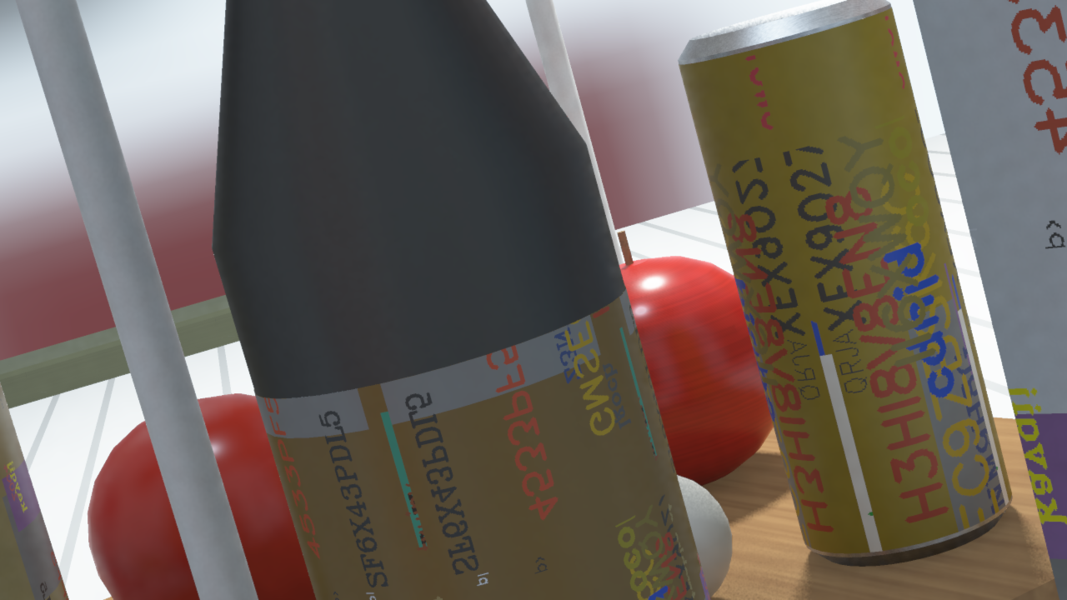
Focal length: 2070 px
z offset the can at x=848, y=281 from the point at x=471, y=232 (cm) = 19.3
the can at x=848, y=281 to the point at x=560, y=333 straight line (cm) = 19.9
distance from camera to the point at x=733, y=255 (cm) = 50.5
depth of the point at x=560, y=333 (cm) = 30.0
